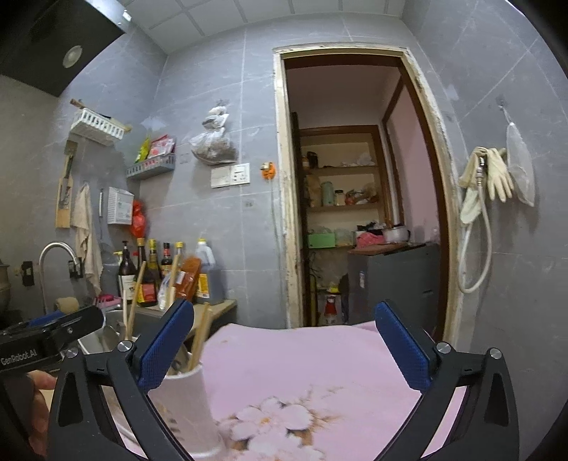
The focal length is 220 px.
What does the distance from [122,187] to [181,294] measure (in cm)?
61.0

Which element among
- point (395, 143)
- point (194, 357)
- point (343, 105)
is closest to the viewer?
point (194, 357)

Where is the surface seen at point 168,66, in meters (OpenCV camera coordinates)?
(-0.751, -1.130, 0.965)

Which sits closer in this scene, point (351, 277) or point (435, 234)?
point (435, 234)

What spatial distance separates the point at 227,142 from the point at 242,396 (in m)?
0.825

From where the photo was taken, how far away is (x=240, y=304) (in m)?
0.841

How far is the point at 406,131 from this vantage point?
4.394ft

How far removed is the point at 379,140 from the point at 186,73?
1.832 metres

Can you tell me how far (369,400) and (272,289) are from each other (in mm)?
623

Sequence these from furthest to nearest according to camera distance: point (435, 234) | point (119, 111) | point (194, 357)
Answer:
point (435, 234) → point (119, 111) → point (194, 357)

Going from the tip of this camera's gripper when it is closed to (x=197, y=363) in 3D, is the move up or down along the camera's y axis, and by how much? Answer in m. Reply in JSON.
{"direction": "down", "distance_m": 0.074}

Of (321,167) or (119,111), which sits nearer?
(119,111)

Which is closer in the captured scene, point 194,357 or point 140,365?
point 140,365

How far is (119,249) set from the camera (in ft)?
2.622

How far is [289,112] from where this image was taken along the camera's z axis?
0.890 m

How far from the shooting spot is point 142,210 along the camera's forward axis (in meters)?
0.943

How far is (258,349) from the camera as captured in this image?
407mm

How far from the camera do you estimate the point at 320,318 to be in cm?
176.8

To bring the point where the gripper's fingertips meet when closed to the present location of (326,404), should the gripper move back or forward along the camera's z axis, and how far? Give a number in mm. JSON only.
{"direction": "forward", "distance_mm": 102}

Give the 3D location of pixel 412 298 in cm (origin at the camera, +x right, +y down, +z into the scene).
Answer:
(74.6, 35.1, 105.3)

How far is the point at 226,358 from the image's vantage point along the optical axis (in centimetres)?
36.9

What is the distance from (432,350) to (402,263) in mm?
1177

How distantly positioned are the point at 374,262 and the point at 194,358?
108.9cm

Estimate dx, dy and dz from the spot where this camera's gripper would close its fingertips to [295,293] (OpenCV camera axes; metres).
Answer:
(0.053, 0.179, 0.686)

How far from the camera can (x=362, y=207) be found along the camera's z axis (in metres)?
2.048

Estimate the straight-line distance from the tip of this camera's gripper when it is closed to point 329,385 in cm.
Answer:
25.1

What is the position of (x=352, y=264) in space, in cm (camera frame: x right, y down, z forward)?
(48.1, 18.5, 142.2)
